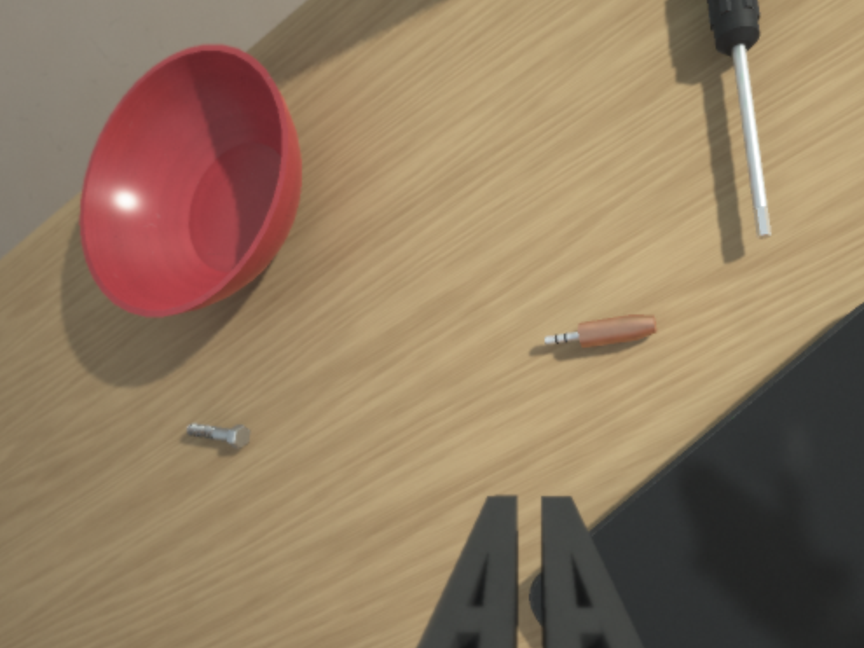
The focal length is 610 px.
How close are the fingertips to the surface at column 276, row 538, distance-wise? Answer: About 210 mm.
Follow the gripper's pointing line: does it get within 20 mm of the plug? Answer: Nope.
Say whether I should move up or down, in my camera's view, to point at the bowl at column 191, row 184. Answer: Up.
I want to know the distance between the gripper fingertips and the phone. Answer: About 129 mm.
